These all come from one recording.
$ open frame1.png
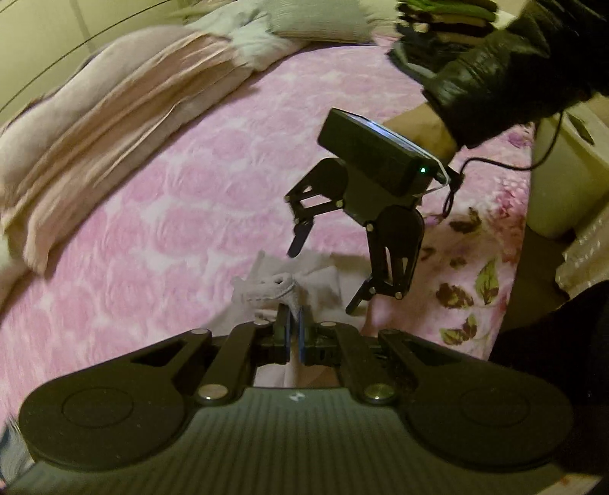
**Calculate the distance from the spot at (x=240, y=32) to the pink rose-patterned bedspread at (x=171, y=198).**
699 mm

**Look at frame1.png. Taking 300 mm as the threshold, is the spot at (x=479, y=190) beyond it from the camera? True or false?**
True

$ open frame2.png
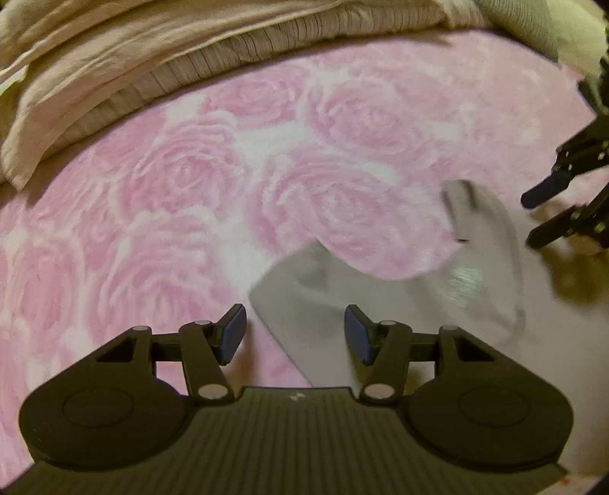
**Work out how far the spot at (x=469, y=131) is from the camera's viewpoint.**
261 mm

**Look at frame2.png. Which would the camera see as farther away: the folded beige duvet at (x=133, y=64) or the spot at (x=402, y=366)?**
The folded beige duvet at (x=133, y=64)

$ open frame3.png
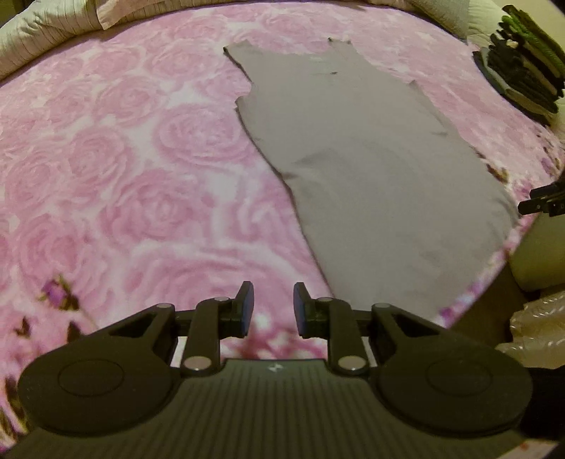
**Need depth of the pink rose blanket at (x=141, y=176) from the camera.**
269 mm

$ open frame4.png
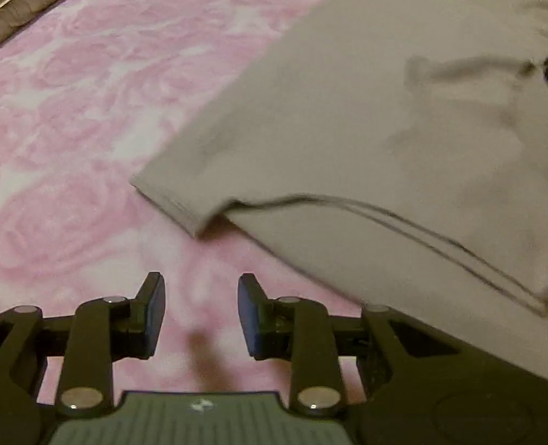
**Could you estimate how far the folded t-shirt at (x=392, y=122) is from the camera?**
240 mm

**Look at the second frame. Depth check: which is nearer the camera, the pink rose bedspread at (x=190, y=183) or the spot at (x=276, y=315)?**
The spot at (x=276, y=315)

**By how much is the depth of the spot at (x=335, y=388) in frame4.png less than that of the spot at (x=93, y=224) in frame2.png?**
149 mm

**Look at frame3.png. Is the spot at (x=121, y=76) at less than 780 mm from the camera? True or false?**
True

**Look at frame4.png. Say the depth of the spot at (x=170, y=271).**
214 mm

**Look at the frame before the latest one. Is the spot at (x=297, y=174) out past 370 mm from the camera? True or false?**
False

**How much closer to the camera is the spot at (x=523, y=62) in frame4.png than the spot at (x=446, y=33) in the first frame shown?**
317 mm

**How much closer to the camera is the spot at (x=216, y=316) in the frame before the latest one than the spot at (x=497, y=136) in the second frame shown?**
170 mm

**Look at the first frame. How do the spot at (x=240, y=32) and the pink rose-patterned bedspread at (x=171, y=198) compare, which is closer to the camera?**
The pink rose-patterned bedspread at (x=171, y=198)

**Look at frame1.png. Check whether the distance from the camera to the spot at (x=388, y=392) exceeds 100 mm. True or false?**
False

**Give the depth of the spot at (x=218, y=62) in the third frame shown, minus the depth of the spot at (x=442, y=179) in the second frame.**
139 mm

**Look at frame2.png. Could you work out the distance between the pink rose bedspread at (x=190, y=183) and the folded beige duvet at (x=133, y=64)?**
178 mm

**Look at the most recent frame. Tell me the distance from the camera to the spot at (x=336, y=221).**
205 mm

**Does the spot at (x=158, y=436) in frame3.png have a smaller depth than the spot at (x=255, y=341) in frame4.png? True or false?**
True

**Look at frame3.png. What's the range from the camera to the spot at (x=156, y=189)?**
266 mm

